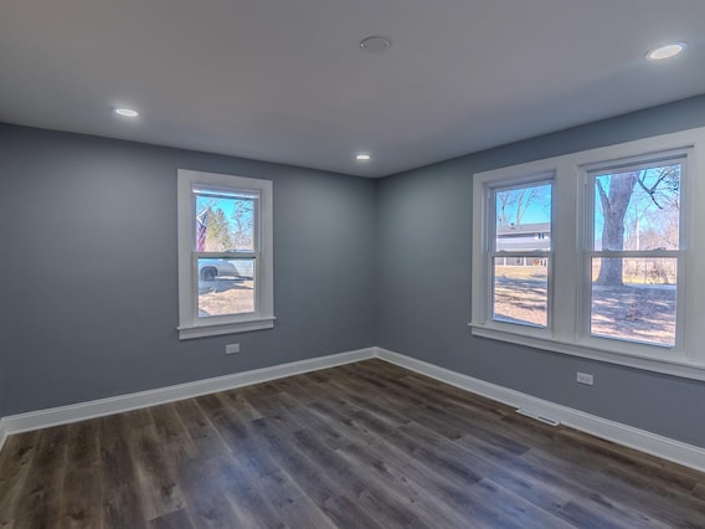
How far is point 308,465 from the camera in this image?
2674 millimetres

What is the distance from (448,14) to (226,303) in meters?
3.53

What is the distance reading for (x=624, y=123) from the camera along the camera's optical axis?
2.81m

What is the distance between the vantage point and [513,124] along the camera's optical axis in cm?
311

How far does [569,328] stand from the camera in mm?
3182

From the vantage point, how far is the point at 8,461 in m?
2.79

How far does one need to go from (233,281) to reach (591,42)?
12.4 ft

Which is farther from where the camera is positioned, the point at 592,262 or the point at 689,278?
the point at 592,262

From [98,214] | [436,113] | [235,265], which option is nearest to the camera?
[436,113]

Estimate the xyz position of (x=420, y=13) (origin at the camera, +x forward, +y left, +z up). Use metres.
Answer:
(1.69, -0.31, 1.13)

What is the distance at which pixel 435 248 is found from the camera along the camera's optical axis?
4.49 m

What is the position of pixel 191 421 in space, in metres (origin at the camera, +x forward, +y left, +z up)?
(3.40, 1.41, -1.39)

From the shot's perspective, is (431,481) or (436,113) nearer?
(431,481)

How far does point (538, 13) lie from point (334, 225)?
11.7 ft

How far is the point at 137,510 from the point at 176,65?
2562 mm

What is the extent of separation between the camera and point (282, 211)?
180 inches

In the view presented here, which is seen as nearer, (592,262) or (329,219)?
(592,262)

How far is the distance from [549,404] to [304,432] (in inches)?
85.3

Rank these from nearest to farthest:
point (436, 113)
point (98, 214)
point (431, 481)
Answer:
point (431, 481) → point (436, 113) → point (98, 214)

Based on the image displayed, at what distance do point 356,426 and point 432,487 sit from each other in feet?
3.27

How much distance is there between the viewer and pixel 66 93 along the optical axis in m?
2.62

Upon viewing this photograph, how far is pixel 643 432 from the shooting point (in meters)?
2.71

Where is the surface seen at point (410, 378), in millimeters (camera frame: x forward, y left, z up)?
(4468, -694, -1353)
